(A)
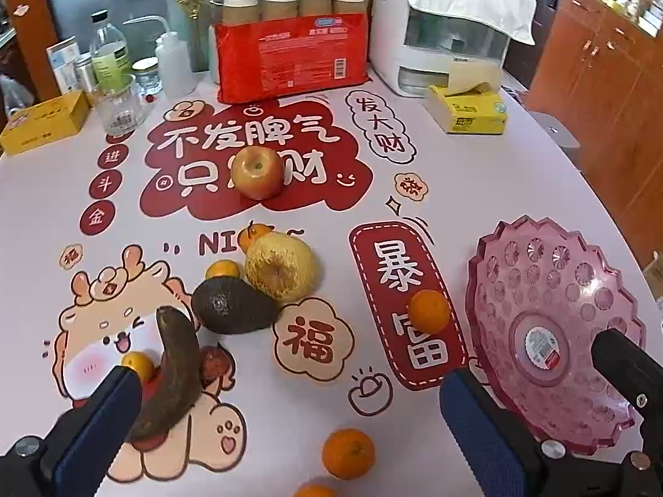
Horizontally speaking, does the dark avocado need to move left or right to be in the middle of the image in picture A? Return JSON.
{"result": "right"}
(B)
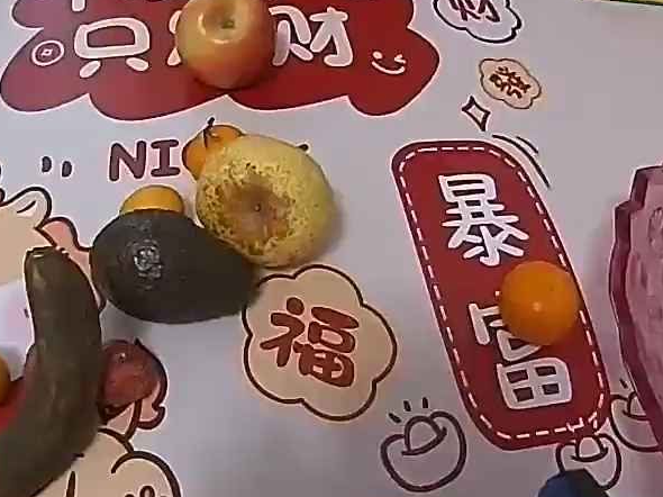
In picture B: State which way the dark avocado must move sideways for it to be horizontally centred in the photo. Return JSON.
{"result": "right"}
